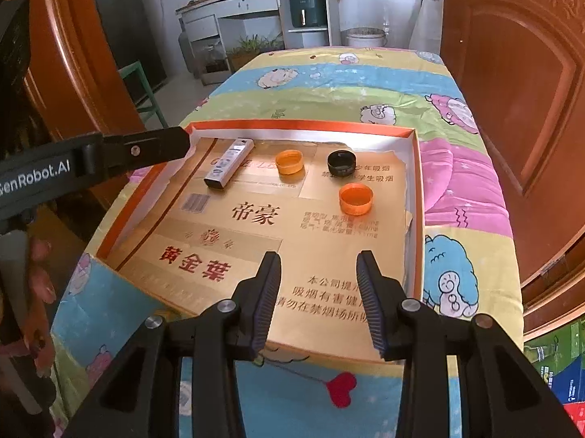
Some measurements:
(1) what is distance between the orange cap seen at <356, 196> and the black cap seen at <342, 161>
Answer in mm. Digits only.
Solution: 46
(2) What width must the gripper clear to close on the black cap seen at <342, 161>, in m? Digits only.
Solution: 0.029
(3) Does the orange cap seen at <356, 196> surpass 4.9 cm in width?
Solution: no
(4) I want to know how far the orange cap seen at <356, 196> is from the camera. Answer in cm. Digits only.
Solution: 22.9
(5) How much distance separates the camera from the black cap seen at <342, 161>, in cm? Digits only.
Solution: 25.7
